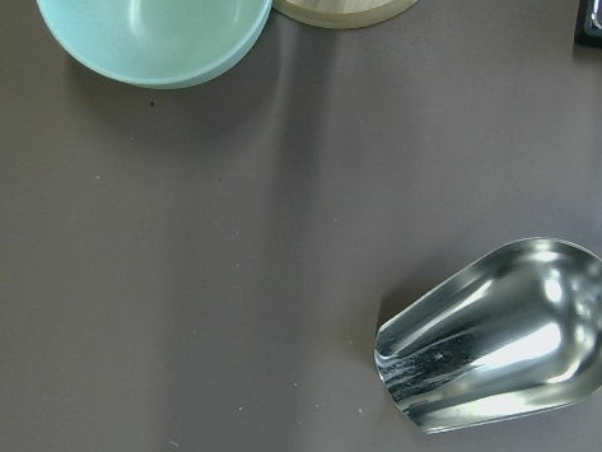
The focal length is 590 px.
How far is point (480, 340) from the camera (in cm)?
35.1
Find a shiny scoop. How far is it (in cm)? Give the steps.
Location: (525, 330)
Edge pixels: (562, 241), (596, 389)
Span in pixels = sqrt((596 - 562)^2 + (389 - 241)^2) = 152 px
Actual span: about 8.8 cm
Depth = focal length * actual span / span in pixels = 590 * 8.8 / 152 = 34.2 cm
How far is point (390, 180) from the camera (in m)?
0.373
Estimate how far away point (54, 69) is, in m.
0.377
